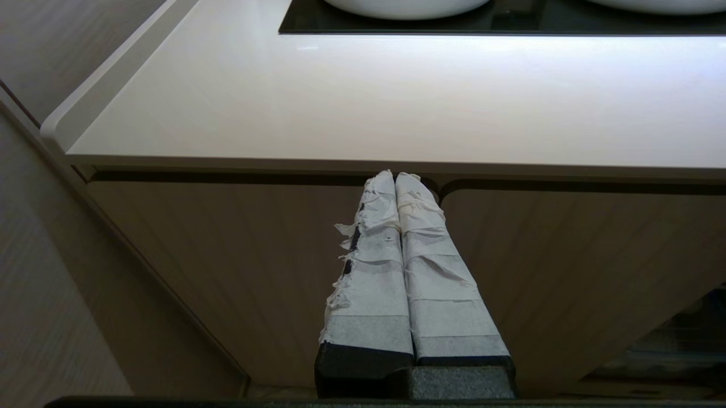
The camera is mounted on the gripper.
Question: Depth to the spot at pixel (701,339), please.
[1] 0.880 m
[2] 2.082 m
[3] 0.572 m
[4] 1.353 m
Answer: 1

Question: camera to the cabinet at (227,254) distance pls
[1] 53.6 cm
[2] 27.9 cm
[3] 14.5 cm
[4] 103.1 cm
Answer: 1

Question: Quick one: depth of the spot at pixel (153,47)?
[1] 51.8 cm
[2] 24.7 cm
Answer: 1

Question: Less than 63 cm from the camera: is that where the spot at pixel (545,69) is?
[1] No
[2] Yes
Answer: 2

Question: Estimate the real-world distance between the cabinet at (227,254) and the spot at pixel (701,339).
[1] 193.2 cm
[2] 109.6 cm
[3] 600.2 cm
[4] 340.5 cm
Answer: 2

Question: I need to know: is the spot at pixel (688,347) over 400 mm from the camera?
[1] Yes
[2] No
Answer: 1

